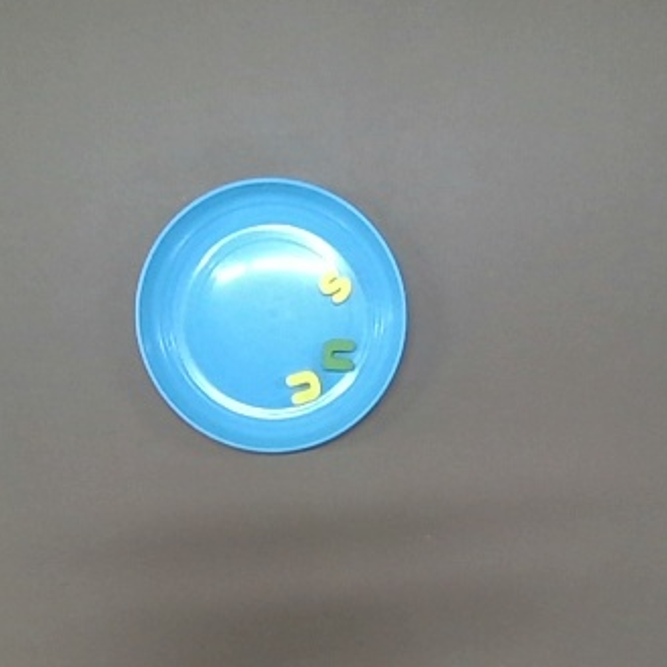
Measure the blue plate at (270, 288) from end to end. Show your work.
Physical span ≈ 19.7 cm
Edges: (271, 179), (271, 451)
Apparent span = 451 - 179 = 272 px
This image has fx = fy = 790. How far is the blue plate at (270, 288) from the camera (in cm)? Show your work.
Depth = focal length · physical span / apparent span = 790 · 19.7 / 272 = 57.2 cm
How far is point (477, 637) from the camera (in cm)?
63.8
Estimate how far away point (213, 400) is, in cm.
59.5
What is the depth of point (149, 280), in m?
0.57
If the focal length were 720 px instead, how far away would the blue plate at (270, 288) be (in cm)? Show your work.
Depth = focal length · physical span / apparent span = 720 · 19.7 / 272 = 52.1 cm
